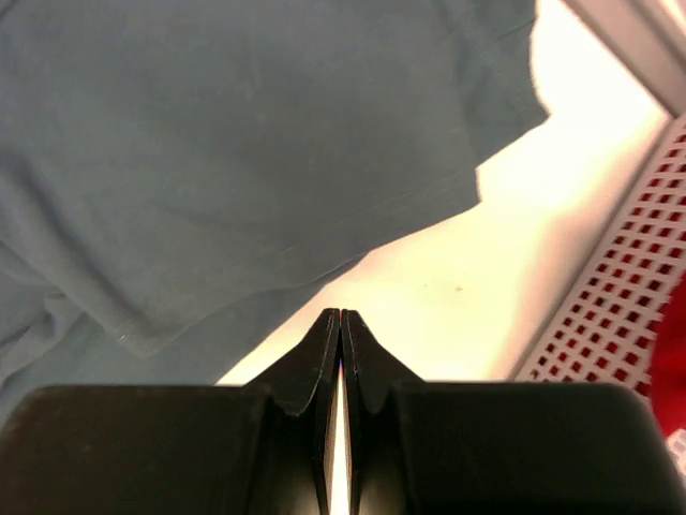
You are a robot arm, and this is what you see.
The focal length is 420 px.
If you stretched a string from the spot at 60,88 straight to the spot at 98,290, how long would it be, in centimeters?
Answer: Roughly 8.5 cm.
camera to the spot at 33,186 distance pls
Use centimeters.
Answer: Around 16.9 cm.
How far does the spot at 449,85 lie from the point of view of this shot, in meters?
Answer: I'd say 0.218 m.
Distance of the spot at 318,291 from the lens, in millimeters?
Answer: Looks like 232 mm.
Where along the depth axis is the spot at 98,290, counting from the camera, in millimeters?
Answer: Looks like 190 mm.
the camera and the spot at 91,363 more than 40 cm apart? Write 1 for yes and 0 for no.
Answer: 0
